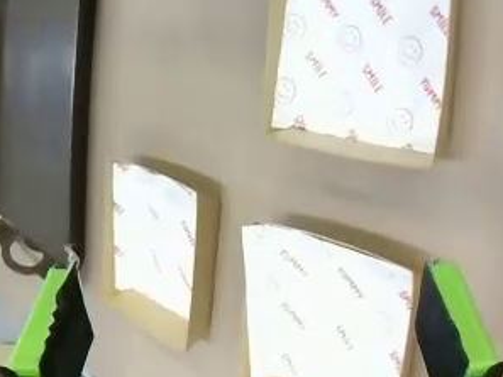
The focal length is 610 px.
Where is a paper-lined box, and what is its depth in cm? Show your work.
Position in the image: (166, 208)
Edges: (153, 334), (168, 164)
Span in the image = sqrt((168 - 153)**2 + (334 - 164)**2) = 171 px
Actual span ~ 15.6 cm
Distance = focal length * actual span / span in the image = 610 * 15.6 / 171 = 55.6 cm
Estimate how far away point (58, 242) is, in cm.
69.6
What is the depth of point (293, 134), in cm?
41.2
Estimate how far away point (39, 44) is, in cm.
72.6
